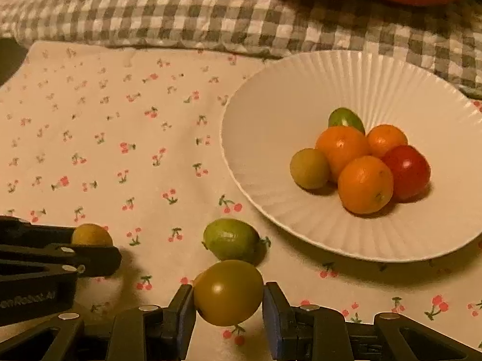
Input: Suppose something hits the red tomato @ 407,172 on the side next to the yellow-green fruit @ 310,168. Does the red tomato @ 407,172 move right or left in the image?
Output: right
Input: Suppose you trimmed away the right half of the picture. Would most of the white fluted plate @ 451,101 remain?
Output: no
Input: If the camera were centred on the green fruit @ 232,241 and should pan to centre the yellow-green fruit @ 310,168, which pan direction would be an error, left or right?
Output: left
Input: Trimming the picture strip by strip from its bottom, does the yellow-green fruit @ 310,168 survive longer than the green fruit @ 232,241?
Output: yes
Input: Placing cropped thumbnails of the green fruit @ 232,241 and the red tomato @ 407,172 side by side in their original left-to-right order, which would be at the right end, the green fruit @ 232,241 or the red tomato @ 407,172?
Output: the red tomato
